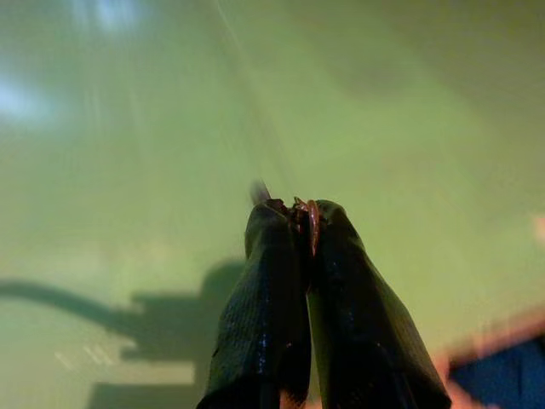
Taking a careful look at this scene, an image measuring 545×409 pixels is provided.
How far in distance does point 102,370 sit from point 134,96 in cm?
14.1

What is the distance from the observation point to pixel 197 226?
0.478 feet

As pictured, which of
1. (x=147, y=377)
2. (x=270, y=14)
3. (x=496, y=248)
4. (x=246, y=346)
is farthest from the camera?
(x=270, y=14)

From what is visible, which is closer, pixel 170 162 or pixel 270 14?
pixel 170 162

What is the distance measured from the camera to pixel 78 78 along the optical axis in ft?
0.652

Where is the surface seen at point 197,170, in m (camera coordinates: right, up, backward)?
(-0.036, 0.014, -0.163)

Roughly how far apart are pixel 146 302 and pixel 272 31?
0.206m

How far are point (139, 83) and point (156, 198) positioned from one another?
0.087 meters

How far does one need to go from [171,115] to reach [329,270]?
15.0 centimetres

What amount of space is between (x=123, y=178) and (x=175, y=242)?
4.4 cm

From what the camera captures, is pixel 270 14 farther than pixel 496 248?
Yes

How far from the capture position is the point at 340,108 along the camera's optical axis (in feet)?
0.654

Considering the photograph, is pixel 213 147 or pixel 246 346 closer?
pixel 246 346

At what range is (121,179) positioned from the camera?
0.158 metres

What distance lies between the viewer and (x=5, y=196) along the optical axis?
0.476ft

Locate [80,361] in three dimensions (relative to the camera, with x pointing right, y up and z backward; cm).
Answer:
(-6.5, -5.4, -11.5)

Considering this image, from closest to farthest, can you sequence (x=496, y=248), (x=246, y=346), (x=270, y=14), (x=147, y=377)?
(x=246, y=346) → (x=147, y=377) → (x=496, y=248) → (x=270, y=14)

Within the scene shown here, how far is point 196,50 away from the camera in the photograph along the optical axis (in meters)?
0.227

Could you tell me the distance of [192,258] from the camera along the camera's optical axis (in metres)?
0.137

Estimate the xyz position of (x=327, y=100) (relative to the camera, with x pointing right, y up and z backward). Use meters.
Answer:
(0.032, 0.058, -0.203)

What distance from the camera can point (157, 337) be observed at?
0.396ft

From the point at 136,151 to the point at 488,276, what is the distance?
16.8 cm

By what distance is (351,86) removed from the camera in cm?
21.4
